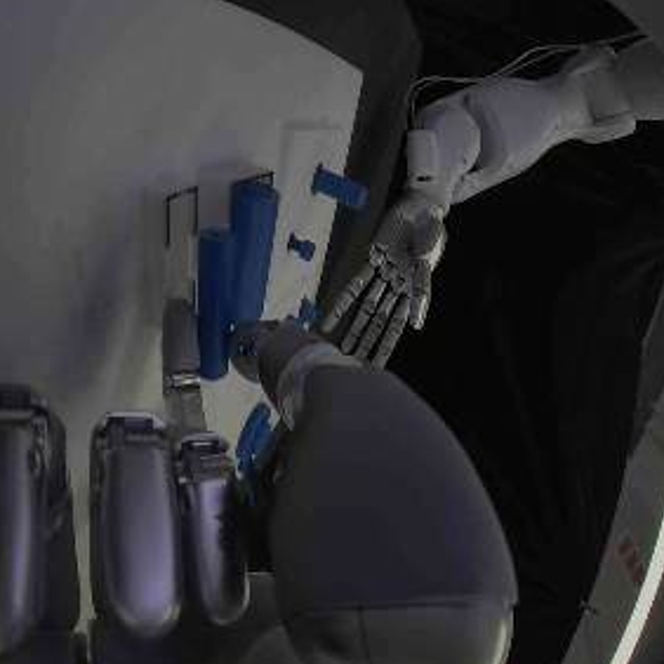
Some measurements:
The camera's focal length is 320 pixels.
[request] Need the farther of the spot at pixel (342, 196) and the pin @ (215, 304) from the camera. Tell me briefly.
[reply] Looks like the spot at pixel (342, 196).
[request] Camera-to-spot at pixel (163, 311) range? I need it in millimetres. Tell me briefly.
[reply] Maybe 126 mm.
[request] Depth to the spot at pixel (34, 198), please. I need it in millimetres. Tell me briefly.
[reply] Looks like 64 mm.
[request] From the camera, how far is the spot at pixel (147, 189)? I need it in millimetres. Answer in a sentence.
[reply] The camera is 108 mm from the spot at pixel (147, 189).
